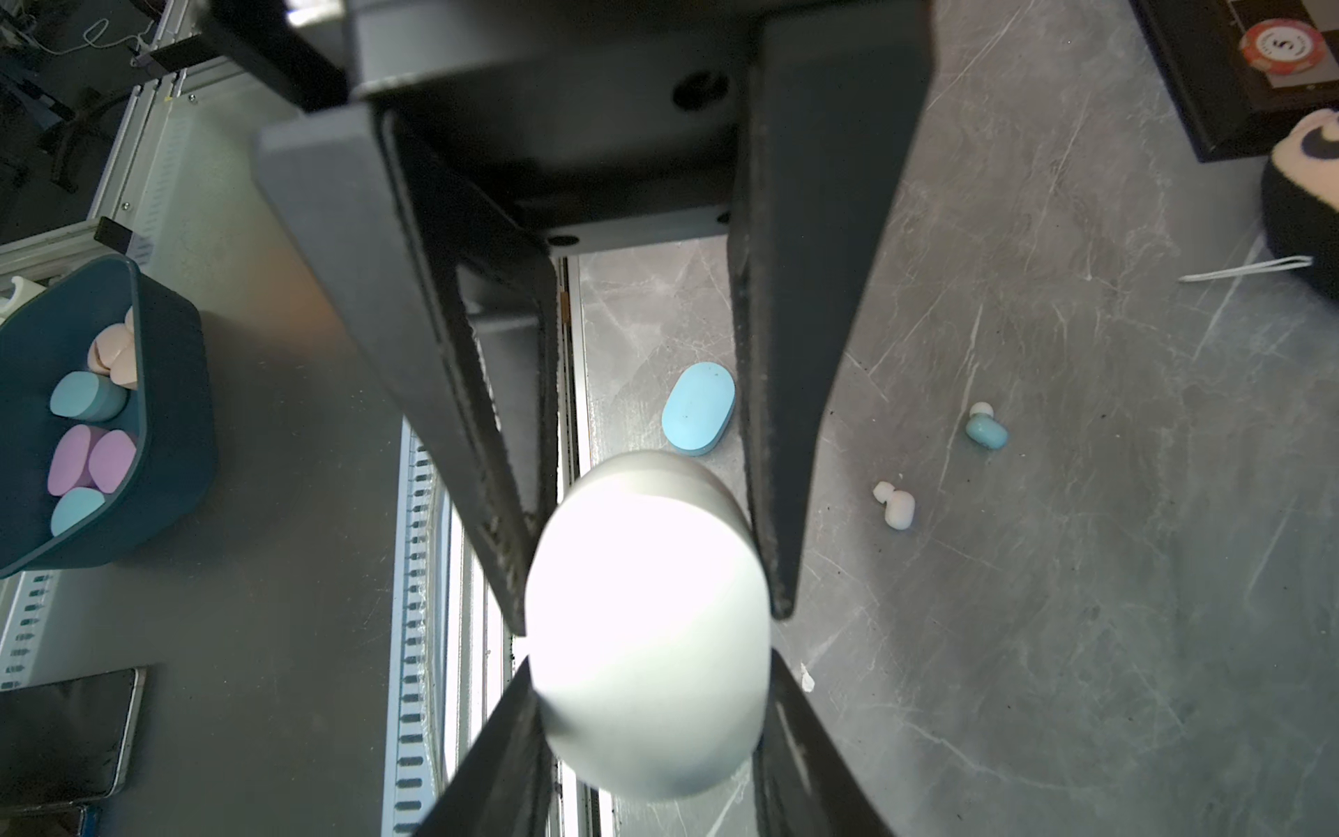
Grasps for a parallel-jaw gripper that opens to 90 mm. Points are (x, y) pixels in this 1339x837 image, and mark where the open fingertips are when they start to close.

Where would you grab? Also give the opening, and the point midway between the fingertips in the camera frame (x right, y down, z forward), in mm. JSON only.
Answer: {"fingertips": [[861, 515], [925, 492]], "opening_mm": 40, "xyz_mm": [146, 57, 286]}

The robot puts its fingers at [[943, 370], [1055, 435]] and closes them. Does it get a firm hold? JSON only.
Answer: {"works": false, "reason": "misses"}

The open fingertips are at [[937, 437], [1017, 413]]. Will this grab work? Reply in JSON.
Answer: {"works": true}

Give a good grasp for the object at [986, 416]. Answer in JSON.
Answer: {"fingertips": [[946, 437], [1011, 423]]}

